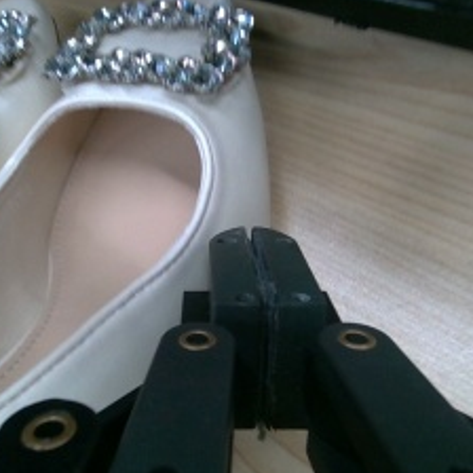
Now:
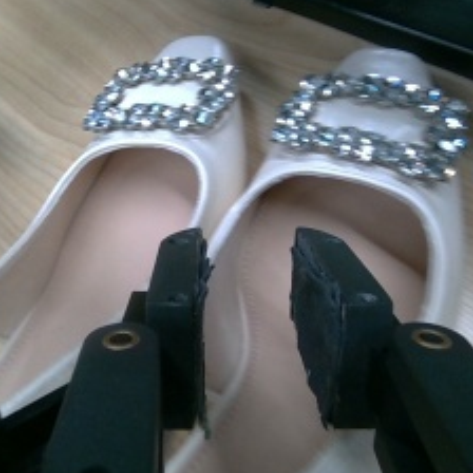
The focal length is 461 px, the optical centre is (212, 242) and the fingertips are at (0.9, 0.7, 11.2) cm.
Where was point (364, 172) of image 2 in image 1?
[131, 93]
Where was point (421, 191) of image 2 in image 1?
[194, 106]
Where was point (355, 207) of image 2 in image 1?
[155, 145]
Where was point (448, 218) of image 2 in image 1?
[227, 132]
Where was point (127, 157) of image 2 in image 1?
out of view
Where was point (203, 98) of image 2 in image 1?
out of view
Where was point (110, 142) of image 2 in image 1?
out of view
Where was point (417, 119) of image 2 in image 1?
[200, 38]
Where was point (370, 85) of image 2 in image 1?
[157, 11]
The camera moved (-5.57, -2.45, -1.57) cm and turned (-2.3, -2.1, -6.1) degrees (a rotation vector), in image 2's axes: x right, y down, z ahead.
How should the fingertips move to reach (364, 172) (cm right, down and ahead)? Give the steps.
In image 1: (131, 93)
Lens distortion: small
Without the rotation = (131, 93) rotated by (2.3, 2.1, 6.1) degrees = (165, 66)
Disparity in x = 165 − 364 = -199 px
Pixels from centre = 165 − 212 = -47 px
Depth = (focal length × move right − pixels from centre × move ahead) / disparity = (461 × (-5.57) − (-47) × (-1.57)) / (-199) = (-2567.77 − 73.79) / (-199) = -2641.56 / (-199) = 13.3 cm
Right of the camera = (x − centre x) × depth / focal length = (364 − 212) × 13.3 / 461 = 4.4 cm
Down from the camera = (y − centre y) × depth / focal length = (172 − 242) × 13.3 / 461 = -2.0 cm
Offset = (right, down, depth) − fingertips = (4.4, -2.0, 13.3) − (0.9, 0.7, 11.2) = (3.5, -2.7, 2.1) cm
Is that point where the fingertips would close? no
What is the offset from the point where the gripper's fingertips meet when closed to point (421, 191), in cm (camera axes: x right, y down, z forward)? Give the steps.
In image 1: (194, 106)
Lens distortion: small
Without the rotation = (194, 106) rotated by (2.3, 2.1, 6.1) degrees = (226, 85)
Disparity in x = 226 − 421 = -195 px
Pixels from centre = 226 − 212 = 14 px
Depth = (focal length × move right − pixels from centre × move ahead) / disparity = (461 × (-5.57) − 14 × (-1.57)) / (-195) = (-2567.77 − (-21.98)) / (-195) = -2545.79 / (-195) = 13.1 cm
Right of the camera = (x − centre x) × depth / focal length = (421 − 212) × 13.1 / 461 = 5.9 cm
Down from the camera = (y − centre y) × depth / focal length = (191 − 242) × 13.1 / 461 = -1.4 cm
Offset = (right, down, depth) − fingertips = (5.9, -1.4, 13.1) − (0.9, 0.7, 11.2) = (5.0, -2.1, 1.9) cm
Is that point where the fingertips would close? no
